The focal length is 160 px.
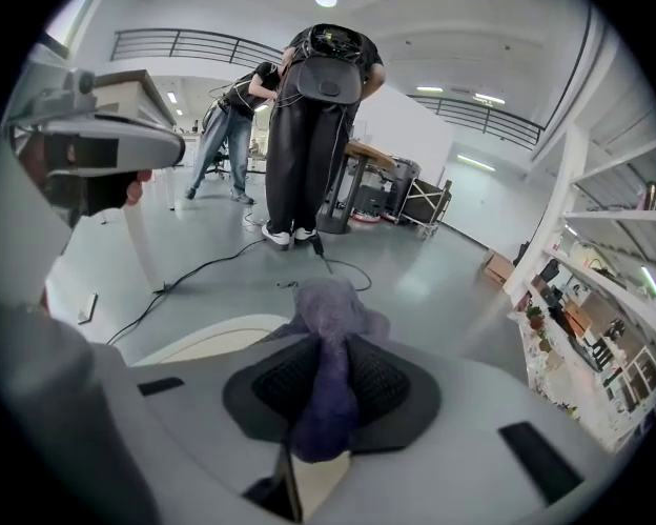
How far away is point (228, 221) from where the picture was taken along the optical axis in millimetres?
1130

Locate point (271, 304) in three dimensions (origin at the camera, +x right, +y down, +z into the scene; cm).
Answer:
(-22.8, 17.2, 61.6)

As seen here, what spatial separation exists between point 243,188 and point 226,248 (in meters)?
1.209

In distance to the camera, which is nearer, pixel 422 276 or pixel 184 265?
pixel 184 265

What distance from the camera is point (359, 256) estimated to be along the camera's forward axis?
1164 millimetres

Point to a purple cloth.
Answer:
[332, 313]

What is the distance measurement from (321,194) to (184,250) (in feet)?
2.791

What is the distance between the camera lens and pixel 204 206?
4.162 ft

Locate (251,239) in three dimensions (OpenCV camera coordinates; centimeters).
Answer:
(-51.0, -15.2, 99.3)

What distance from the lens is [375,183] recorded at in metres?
1.752

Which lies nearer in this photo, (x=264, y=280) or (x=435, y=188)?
(x=264, y=280)

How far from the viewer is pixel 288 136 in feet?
2.029

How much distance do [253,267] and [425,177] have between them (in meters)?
3.234

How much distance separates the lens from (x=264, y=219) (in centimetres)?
131.3

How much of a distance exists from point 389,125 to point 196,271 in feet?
13.310

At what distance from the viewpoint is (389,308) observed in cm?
75.8

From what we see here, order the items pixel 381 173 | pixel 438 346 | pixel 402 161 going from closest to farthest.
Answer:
pixel 438 346 → pixel 381 173 → pixel 402 161

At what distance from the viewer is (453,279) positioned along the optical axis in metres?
1.229
